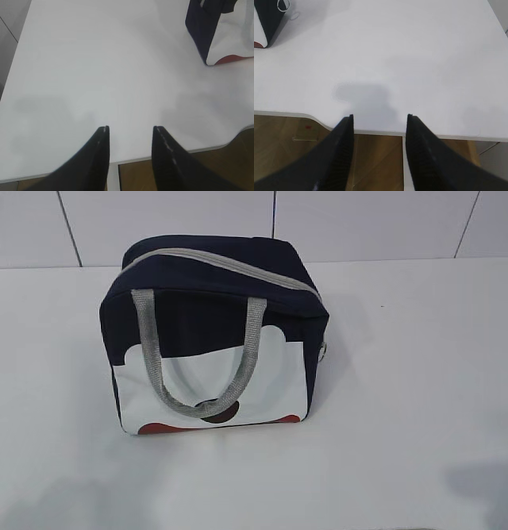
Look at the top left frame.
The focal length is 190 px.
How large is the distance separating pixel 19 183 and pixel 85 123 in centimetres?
13.5

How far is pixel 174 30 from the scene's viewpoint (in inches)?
18.67

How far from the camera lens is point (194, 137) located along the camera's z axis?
1.051ft

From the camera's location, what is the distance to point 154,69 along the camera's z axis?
1.340 feet

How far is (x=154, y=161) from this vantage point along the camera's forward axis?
0.381 feet

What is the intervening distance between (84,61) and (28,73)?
12.5cm

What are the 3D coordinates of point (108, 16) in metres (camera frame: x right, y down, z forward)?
(-0.051, -0.217, 0.533)

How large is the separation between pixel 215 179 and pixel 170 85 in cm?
31.7

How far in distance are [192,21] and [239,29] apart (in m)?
0.109

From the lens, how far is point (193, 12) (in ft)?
1.308

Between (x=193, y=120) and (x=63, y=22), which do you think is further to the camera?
(x=63, y=22)

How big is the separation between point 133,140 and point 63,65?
23.9 centimetres

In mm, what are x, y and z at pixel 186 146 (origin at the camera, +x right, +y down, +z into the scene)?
(94, 80, 314)

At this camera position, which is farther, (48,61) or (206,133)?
(48,61)

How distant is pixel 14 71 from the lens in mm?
442

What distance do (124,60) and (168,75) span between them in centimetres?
10.4

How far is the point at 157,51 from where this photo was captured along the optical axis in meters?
0.437

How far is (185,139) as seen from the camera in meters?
0.320

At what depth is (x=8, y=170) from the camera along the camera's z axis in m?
0.317

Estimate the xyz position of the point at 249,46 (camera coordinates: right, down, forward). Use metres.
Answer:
(0.221, -0.089, 0.354)

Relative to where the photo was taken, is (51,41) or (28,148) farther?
(51,41)
